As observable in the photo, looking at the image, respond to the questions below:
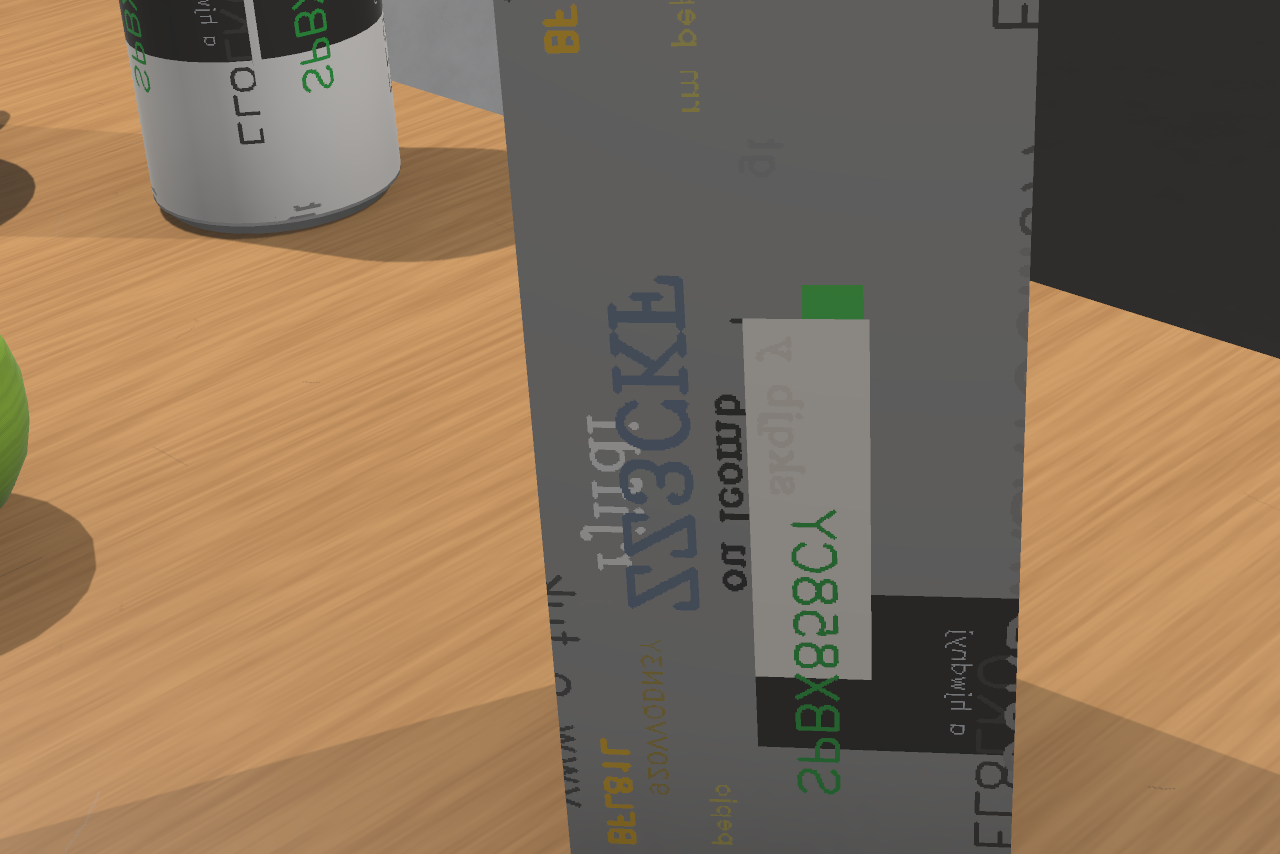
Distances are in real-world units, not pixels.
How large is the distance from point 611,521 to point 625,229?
4.7cm

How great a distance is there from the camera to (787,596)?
317 millimetres

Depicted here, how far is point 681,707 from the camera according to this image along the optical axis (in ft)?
1.081

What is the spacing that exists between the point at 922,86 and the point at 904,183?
0.045 feet

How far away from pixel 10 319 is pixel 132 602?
15.8cm

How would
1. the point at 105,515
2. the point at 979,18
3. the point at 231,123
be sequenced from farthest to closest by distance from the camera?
the point at 231,123, the point at 105,515, the point at 979,18

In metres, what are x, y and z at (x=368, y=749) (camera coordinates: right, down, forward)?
(-0.050, 0.059, 0.393)

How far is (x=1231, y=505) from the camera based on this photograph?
17.78 inches

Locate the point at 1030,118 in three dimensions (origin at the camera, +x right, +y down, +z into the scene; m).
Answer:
(0.051, -0.040, 0.277)

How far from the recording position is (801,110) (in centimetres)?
28.1

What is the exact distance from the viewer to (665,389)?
303mm

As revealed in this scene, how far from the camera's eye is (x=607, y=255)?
0.966 ft

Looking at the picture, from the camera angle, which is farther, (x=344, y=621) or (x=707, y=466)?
(x=344, y=621)

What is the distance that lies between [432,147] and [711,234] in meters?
0.390

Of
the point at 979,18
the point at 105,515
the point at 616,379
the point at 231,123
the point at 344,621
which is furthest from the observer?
the point at 231,123

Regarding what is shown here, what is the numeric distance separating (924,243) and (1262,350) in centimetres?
199.9

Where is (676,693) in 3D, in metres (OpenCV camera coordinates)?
(0.006, 0.041, 0.328)

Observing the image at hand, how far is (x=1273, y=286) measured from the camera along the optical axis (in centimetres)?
232.6

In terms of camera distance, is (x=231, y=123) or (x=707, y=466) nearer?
(x=707, y=466)

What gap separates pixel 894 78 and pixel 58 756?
21.3 centimetres

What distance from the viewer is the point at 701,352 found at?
30.0cm

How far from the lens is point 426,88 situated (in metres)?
2.769
